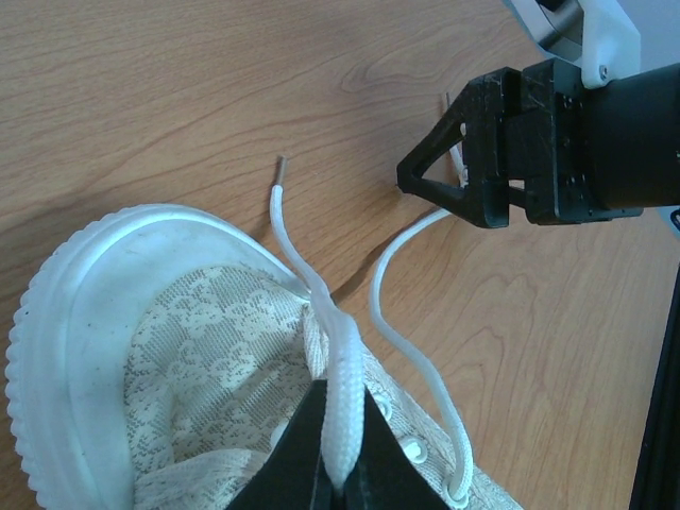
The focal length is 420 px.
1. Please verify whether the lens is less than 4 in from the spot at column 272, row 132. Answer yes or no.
No.
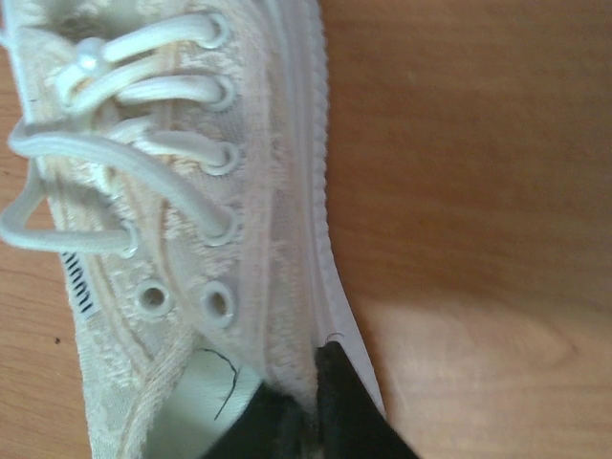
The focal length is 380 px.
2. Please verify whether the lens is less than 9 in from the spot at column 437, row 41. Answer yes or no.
Yes.
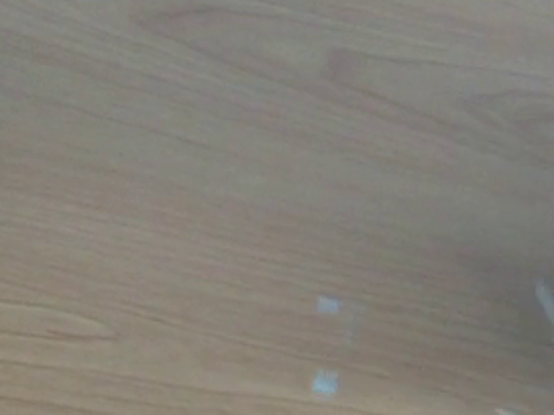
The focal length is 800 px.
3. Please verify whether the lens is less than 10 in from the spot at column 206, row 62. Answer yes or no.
No.
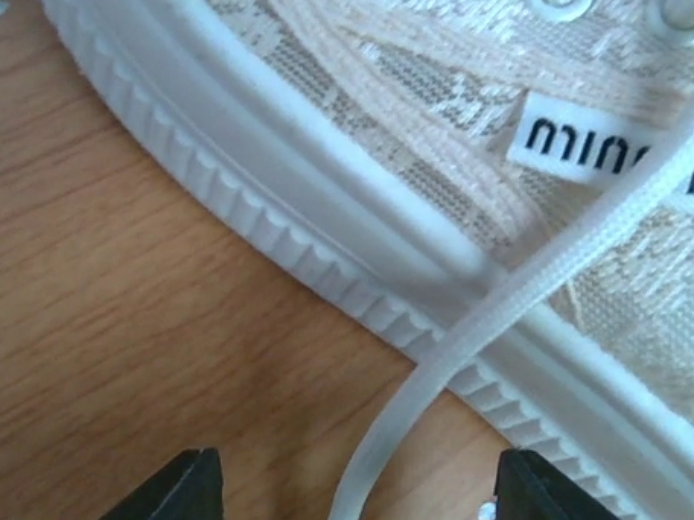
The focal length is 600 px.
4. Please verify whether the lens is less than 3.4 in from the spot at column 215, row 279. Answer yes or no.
No.
